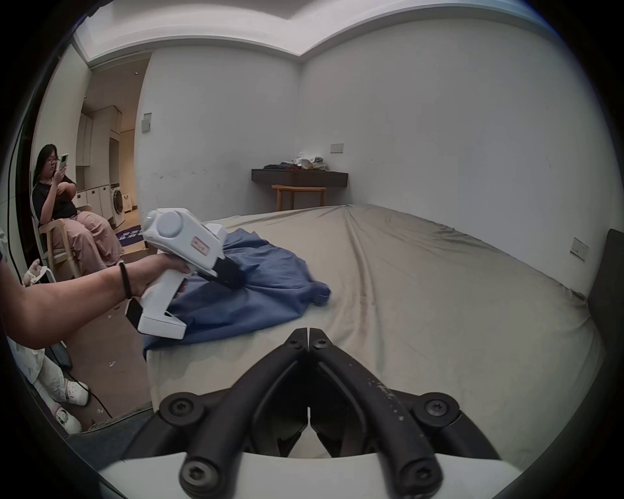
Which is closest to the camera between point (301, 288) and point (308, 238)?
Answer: point (301, 288)
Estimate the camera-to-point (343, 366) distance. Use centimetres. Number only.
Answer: 6.7
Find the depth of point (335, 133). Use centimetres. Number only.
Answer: 161.8
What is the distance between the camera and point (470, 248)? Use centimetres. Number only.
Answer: 71.4
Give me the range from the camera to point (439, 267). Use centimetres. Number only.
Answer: 51.7
